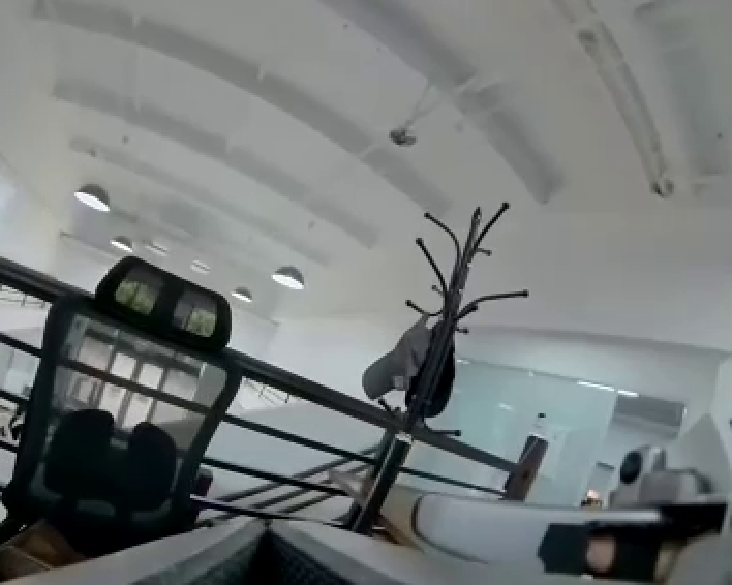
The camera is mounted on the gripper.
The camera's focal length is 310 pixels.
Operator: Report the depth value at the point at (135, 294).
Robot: The camera is 0.6 m from the point at (135, 294).
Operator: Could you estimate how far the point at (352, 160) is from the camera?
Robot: 3.7 m.
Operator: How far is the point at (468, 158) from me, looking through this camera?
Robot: 3.2 m or so.
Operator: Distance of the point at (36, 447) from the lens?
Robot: Its depth is about 0.4 m.
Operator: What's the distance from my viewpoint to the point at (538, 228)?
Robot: Depth: 3.6 m.
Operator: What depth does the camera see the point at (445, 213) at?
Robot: About 4.1 m from the camera.
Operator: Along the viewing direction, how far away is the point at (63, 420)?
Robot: The depth is 0.4 m.
